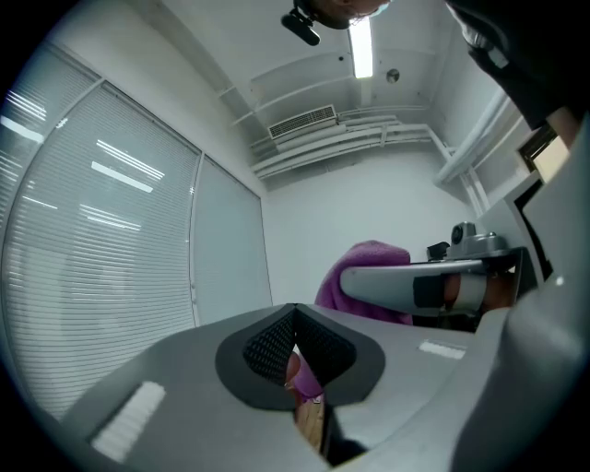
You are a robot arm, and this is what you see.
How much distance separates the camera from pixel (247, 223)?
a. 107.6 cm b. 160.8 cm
b. 160.8 cm
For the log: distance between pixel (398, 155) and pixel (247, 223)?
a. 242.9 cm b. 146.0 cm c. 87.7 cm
a. 242.9 cm
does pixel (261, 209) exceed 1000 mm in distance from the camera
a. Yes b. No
a. Yes
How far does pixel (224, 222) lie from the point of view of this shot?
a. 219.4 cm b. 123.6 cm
b. 123.6 cm
